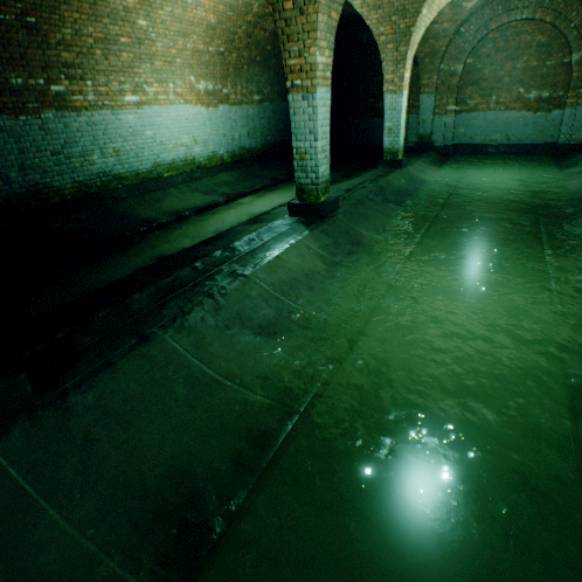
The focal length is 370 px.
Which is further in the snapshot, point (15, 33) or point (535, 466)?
point (15, 33)

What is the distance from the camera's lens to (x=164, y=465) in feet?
7.60

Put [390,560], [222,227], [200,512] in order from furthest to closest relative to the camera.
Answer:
[222,227], [200,512], [390,560]

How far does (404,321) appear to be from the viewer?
389 centimetres

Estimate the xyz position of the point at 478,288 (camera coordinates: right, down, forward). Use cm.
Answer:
(225, -5, 446)

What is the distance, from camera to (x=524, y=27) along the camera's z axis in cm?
1107

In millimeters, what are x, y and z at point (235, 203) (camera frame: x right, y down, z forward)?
(-1386, -2206, 9289)

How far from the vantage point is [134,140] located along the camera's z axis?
27.5ft

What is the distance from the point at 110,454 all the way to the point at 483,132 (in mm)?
14638

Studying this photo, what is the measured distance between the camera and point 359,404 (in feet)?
9.49

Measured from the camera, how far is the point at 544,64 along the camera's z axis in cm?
1123

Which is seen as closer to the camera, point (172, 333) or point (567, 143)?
point (172, 333)

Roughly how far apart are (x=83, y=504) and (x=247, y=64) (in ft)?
39.3

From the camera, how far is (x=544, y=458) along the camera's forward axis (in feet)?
7.80

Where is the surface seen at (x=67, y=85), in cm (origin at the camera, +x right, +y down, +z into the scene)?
(-420, -386, 686)

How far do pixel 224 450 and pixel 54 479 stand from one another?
932 millimetres

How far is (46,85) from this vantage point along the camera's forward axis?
6.56 metres

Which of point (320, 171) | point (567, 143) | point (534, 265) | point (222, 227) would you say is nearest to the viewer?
point (534, 265)

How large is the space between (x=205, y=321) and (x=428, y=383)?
1.95 meters

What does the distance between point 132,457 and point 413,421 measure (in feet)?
6.13

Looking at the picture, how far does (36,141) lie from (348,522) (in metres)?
7.76

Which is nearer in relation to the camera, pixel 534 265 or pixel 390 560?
pixel 390 560

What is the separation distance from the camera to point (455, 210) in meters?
7.52
